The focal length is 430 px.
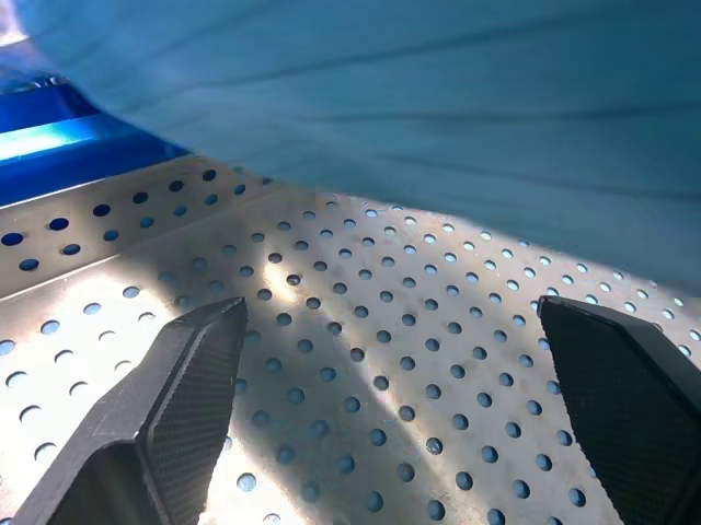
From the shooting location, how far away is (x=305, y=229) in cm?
22.6

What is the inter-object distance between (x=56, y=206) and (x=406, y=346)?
0.495ft

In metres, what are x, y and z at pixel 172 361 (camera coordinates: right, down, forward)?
(-0.028, 0.016, 0.069)

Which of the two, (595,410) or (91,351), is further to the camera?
(91,351)

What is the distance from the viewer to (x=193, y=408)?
7.1cm

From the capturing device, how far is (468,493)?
0.156 meters

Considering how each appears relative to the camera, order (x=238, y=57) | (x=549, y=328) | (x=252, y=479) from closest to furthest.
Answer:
(x=238, y=57) → (x=549, y=328) → (x=252, y=479)

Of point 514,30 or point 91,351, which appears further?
point 91,351

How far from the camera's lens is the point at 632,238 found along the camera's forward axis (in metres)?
0.062

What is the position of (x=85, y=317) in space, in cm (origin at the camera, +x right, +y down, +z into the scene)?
(-10.5, 2.2, 17.2)

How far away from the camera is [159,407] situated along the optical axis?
0.063 meters

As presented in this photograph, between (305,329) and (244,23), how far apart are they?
138 mm

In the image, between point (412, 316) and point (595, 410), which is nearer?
point (595, 410)

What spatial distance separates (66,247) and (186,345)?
0.459 ft

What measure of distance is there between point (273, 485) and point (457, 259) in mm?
142

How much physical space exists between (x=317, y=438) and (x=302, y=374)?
0.025 meters

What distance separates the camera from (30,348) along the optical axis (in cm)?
16.0

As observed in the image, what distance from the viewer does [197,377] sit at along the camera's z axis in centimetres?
7.2

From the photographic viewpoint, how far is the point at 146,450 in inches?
2.28

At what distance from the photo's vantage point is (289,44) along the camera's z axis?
0.212 feet

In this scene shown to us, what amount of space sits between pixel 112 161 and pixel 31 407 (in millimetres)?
95

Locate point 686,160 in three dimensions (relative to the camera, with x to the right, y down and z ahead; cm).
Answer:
(3.7, -1.1, 4.7)

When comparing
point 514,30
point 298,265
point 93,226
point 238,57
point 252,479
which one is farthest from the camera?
point 298,265
